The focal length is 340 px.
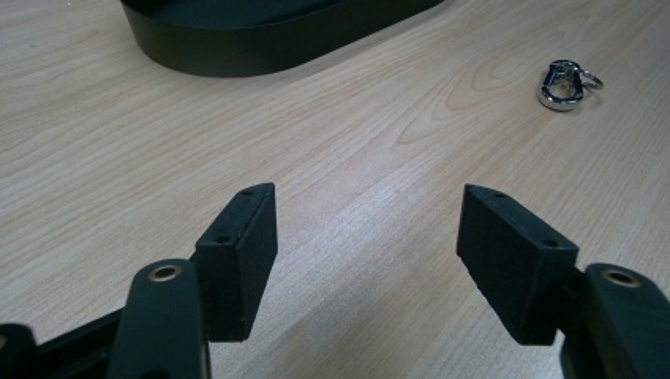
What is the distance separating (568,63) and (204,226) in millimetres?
238

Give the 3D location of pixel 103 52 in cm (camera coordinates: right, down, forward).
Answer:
(-15.3, -9.0, 22.4)

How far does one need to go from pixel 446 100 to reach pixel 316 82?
8.0cm

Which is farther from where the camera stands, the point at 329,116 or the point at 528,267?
the point at 329,116

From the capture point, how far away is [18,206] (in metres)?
0.146

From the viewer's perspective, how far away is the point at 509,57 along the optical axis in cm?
24.2

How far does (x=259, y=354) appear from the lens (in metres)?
0.114

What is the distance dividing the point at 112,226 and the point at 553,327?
0.512 ft

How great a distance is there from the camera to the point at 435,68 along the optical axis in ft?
0.754

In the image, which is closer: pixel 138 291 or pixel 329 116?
pixel 138 291

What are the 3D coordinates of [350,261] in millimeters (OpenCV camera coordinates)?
(6, 28, 137)

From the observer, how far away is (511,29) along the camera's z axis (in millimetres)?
271

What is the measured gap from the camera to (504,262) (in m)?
0.077

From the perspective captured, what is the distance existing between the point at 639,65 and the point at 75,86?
37.3cm

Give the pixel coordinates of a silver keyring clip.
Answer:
(564, 84)

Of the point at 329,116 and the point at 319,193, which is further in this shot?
the point at 329,116

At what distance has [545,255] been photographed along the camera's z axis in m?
0.065

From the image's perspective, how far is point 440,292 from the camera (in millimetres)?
130
